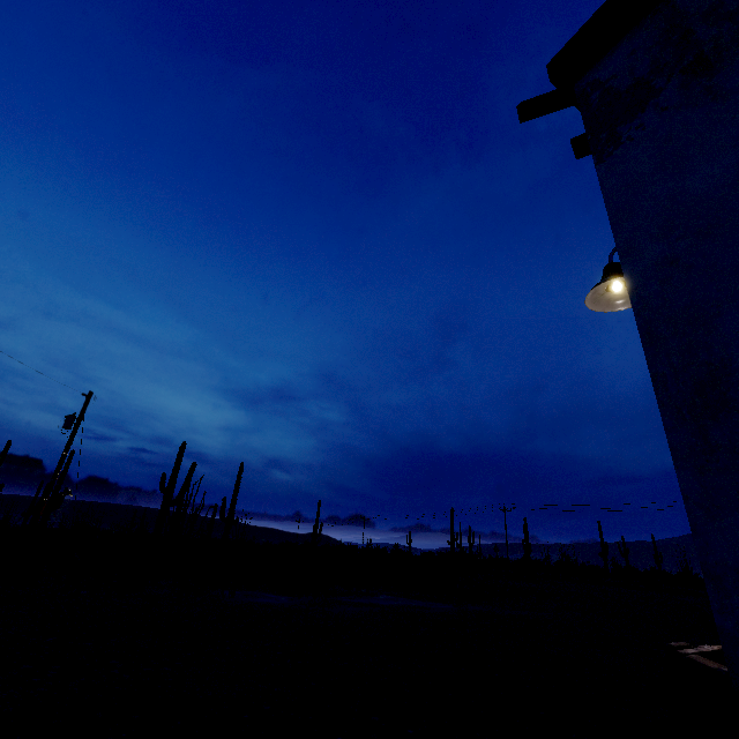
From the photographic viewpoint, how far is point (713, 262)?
1334 mm

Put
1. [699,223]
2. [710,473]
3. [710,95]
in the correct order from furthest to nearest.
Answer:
[710,95] > [699,223] > [710,473]

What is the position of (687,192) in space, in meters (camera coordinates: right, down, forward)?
(1.27, -0.71, 1.48)

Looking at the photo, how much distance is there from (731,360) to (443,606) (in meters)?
16.2

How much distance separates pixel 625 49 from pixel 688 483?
87.4 inches

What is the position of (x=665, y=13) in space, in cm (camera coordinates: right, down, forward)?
(145, -174, 180)

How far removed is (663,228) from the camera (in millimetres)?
1520

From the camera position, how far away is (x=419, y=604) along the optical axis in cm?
1494

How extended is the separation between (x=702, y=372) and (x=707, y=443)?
0.25 meters

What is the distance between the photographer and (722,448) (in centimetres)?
117

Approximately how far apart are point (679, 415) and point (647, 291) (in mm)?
524

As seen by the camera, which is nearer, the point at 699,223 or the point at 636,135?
the point at 699,223

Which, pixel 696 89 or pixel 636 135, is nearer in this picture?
pixel 696 89

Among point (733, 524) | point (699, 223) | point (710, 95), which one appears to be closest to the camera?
point (733, 524)

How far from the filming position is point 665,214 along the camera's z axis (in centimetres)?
153

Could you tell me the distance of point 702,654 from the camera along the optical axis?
1.16 meters

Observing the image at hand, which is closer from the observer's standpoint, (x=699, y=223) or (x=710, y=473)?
(x=710, y=473)

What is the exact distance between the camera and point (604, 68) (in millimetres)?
2039

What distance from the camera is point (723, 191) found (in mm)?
1371

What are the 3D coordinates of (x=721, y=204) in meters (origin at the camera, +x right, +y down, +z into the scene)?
(1.30, -0.61, 1.36)

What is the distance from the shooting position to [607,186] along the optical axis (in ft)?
5.92

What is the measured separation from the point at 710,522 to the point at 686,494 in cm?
9

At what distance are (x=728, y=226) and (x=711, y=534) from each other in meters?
1.06
